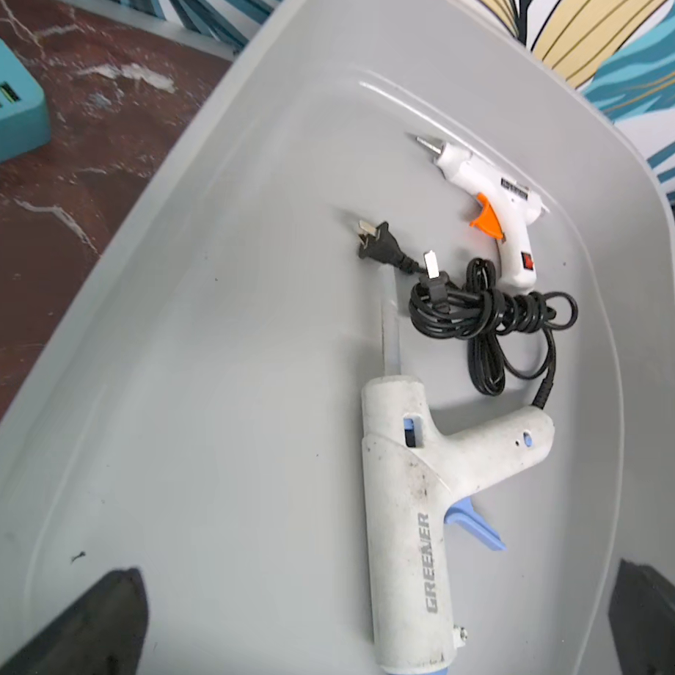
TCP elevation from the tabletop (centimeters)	19
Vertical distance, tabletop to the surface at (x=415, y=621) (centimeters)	5
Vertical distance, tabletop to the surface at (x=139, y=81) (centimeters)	0
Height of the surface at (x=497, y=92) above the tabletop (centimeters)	6
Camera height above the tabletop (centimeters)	29
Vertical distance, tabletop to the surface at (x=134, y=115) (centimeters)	0
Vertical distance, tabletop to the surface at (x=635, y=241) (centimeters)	7
